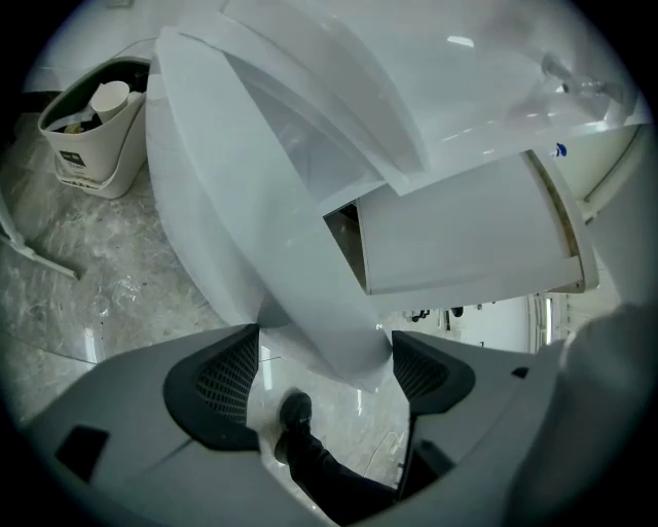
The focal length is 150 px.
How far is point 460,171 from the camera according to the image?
0.15m

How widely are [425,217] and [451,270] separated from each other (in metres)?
0.16

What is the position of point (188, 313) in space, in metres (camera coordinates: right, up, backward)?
(-0.327, -0.123, -0.277)

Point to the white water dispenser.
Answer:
(231, 196)

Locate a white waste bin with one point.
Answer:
(93, 128)

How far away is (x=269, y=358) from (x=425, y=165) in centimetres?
54.0

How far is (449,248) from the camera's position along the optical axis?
12.95 inches

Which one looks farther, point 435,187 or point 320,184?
point 435,187

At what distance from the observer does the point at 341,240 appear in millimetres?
758

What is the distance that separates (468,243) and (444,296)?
0.461 ft

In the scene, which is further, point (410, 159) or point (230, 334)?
point (410, 159)

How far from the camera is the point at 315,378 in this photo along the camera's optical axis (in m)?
0.48

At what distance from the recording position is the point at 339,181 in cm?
26.0

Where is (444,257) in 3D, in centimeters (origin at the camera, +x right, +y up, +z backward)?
(28.6, 0.6, -33.6)

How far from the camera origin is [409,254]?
15.86 inches

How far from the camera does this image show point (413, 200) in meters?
0.41

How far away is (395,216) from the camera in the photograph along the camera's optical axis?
0.45 m

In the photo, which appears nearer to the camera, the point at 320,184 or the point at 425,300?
the point at 320,184

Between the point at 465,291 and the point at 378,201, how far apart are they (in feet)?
1.21
